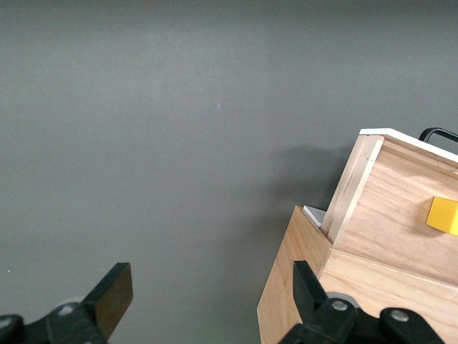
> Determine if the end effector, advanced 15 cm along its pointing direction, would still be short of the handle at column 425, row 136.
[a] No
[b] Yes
b
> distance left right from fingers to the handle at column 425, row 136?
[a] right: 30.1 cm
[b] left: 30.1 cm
a
